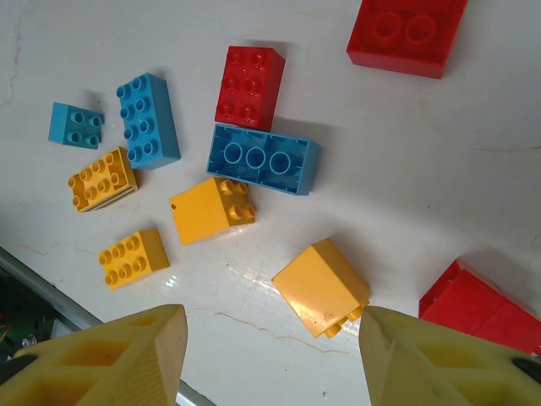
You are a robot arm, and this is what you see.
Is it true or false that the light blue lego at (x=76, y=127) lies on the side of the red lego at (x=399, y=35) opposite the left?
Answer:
False
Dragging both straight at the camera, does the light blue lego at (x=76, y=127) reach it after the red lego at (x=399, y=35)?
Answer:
Yes
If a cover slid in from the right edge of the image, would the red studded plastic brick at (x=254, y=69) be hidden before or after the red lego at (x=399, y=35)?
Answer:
After
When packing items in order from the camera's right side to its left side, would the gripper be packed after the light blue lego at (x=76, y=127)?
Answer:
No
